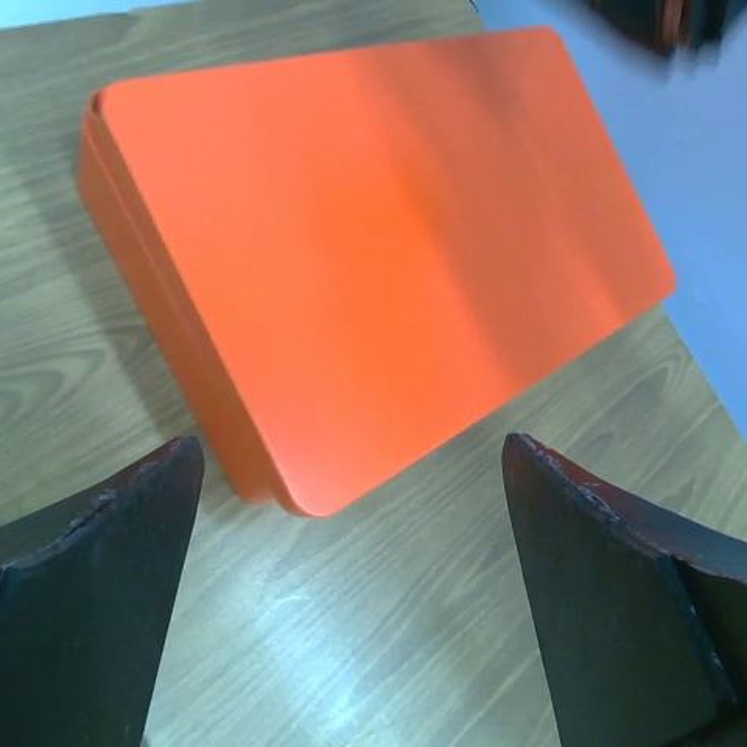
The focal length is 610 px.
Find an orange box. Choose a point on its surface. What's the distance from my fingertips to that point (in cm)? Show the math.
Where the fingertips would meet: pixel (349, 450), depth ≈ 14.9 cm
Orange box: pixel (363, 241), depth ≈ 28.9 cm
Ahead = object depth - fingertip depth = 28.9 - 14.9 = 14.0 cm
Right of the fingertips ≈ 0.5 cm
Down from the fingertips ≈ -8.2 cm
Total distance = √(ahead² + right² + down²) = √(14.0² + 0.5² + (-8.2)²) = 16.2 cm
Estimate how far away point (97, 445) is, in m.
0.28
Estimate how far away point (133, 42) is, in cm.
34.5
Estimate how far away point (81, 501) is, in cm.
10.2
